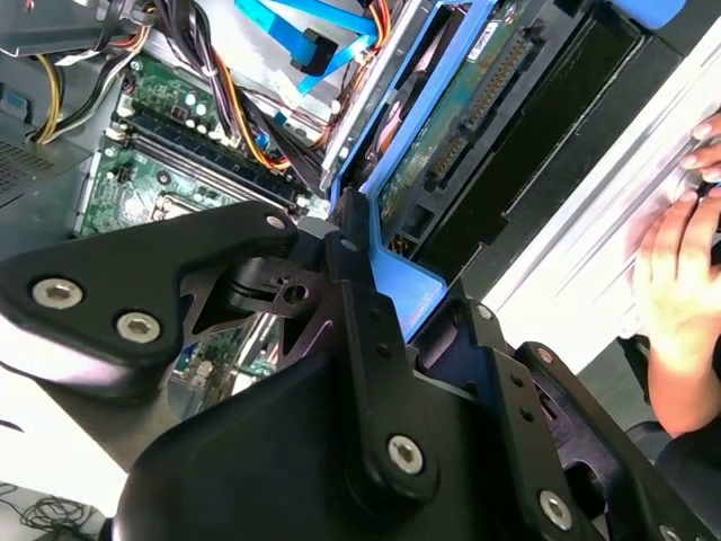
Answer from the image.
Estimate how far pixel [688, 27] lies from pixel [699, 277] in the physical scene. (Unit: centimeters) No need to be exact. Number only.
27
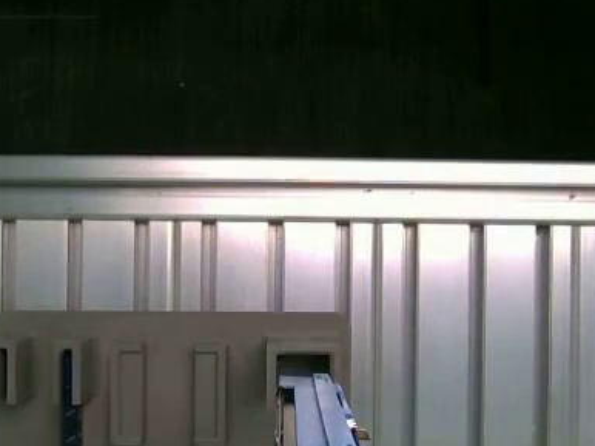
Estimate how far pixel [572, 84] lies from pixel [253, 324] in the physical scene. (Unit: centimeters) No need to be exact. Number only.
102
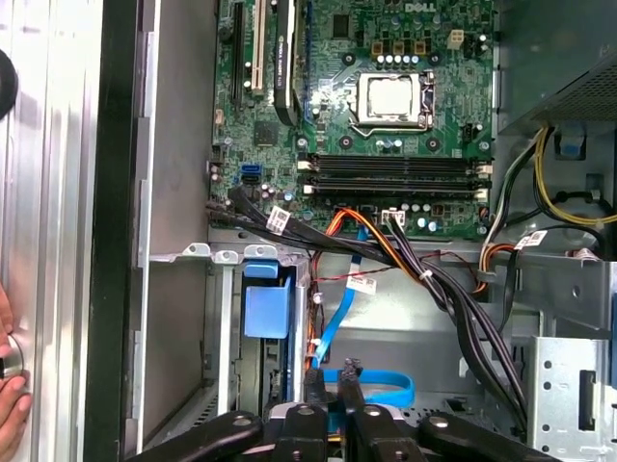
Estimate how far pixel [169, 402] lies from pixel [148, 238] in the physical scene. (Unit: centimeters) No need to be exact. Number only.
14
